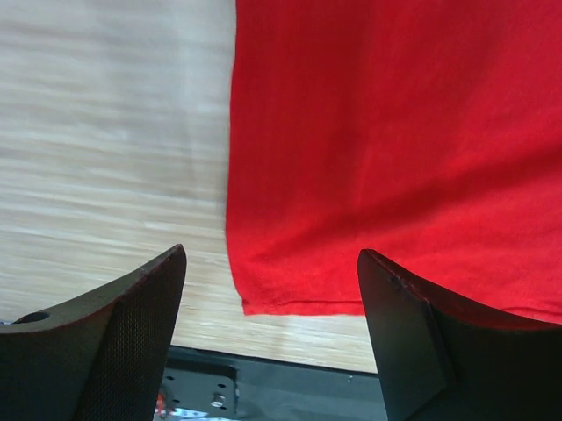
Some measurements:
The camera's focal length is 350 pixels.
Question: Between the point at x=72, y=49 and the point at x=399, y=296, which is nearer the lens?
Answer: The point at x=399, y=296 sits closer.

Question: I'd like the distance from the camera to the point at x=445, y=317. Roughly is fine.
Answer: Roughly 7 cm from the viewpoint.

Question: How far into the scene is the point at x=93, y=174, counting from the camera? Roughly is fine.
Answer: Looks like 16 cm.

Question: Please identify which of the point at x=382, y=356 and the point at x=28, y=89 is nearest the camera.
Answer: The point at x=382, y=356 is nearer.

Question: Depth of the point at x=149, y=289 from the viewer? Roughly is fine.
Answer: It's 10 cm away.

